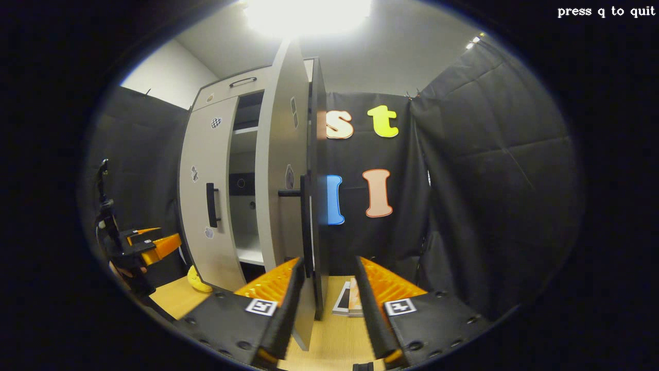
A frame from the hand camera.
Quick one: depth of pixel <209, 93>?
40.5 cm.
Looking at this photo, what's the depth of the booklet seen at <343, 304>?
51.3 cm.
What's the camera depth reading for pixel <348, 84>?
105.4 cm.
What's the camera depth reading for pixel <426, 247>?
80.7 cm.
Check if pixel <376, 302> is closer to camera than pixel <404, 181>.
Yes.
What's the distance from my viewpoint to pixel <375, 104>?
100.5 cm.
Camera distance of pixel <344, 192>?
93.8 cm.
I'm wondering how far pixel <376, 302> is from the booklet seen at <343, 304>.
62.8 cm.
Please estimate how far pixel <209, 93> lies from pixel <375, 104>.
102.7 cm.
